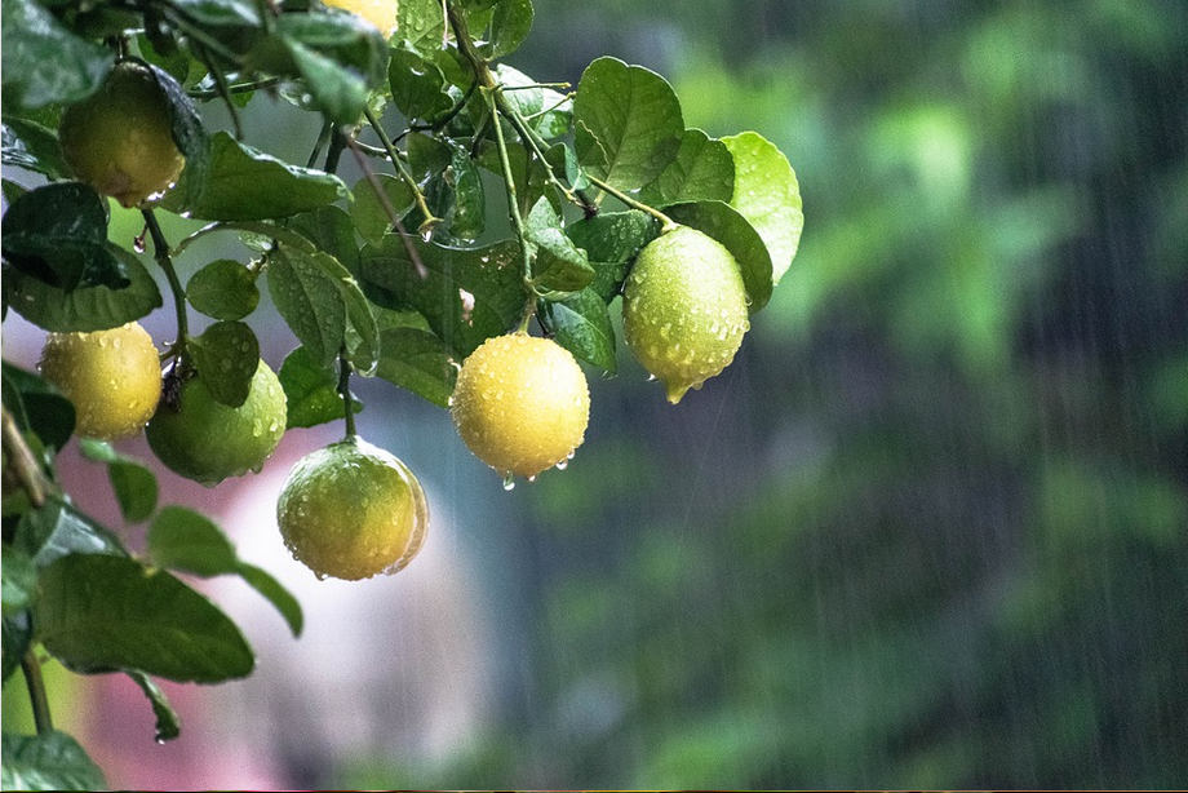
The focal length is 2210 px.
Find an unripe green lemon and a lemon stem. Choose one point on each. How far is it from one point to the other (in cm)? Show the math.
Unripe green lemon: pixel (685, 309), depth ≈ 75.7 cm
Lemon stem: pixel (171, 278), depth ≈ 75.5 cm
Difference across the image ≈ 17.6 cm
Depth difference = 75.7 − 75.5 = 0.2 cm
Distance = √(difference across the image² + depth difference²) = √(17.6² + 0.2²) = 17.6 cm
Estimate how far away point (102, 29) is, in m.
0.654
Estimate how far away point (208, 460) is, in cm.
80.1
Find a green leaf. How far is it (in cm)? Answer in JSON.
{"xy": [134, 621], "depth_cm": 66.3}
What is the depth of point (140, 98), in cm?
67.6
